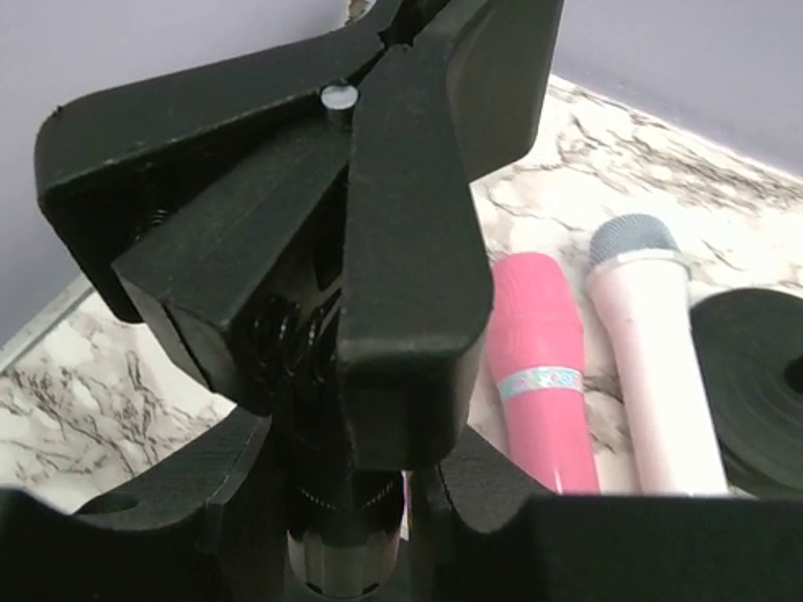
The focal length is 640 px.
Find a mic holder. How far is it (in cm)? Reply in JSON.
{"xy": [334, 529], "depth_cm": 11.0}
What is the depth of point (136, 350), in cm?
30.3
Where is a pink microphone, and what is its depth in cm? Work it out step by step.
Location: (538, 375)
Edges: (494, 380), (580, 371)
Span in the image = √((580 - 494)² + (380 - 371)²) = 86 px
Physical span ≈ 3.7 cm
Distance = focal length × physical span / span in the image = 640 × 3.7 / 86 = 27.5 cm
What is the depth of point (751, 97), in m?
0.400
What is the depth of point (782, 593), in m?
0.031
